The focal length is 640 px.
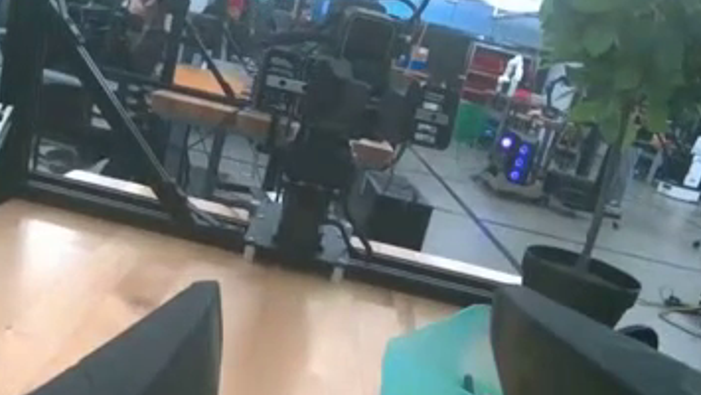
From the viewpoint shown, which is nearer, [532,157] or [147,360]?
[147,360]

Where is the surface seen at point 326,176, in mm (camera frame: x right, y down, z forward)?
(-29, -23, 738)

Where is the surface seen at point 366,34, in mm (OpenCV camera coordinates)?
(13, -150, 603)

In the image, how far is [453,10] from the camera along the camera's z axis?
4610 mm

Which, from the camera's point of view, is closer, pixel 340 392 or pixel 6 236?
pixel 340 392

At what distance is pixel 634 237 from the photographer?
188.32 inches

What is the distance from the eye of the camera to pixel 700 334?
11.759 feet

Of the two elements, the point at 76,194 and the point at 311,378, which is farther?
the point at 76,194

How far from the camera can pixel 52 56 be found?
2.362ft

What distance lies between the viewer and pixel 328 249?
789 mm

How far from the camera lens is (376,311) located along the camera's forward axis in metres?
0.713

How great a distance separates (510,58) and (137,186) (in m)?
4.289

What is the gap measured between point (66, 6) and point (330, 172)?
358 mm

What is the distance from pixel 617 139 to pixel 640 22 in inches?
4.19

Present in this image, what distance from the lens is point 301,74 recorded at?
0.581 metres

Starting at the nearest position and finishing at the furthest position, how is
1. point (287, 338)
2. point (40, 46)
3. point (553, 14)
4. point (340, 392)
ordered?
point (340, 392) < point (287, 338) < point (553, 14) < point (40, 46)

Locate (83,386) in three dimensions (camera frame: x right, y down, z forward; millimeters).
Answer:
(-29, 20, 66)

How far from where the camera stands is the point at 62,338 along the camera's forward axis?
1.562 feet

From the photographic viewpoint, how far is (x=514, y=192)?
503.4 cm

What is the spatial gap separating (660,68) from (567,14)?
10.1 centimetres

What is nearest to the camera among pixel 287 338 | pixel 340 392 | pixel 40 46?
pixel 340 392

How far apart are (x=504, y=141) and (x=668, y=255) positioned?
4.473 feet

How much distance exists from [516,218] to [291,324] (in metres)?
3.876
